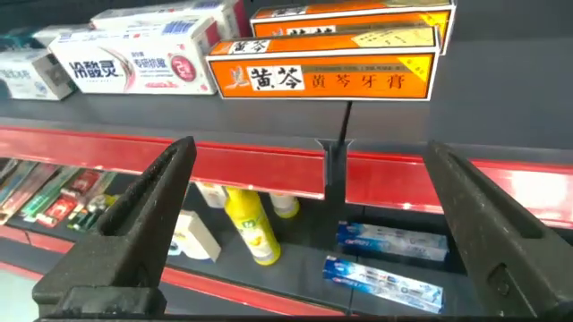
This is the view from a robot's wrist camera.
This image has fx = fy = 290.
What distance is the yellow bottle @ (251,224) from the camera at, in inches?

The depth is 19.6 in.

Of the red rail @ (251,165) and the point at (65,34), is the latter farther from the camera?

yes

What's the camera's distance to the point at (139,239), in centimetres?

Approximately 7.9 cm.

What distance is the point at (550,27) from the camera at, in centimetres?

About 27.9 cm from the camera.

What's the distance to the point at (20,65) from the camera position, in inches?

Its depth is about 13.8 in.

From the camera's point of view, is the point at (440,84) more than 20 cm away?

yes

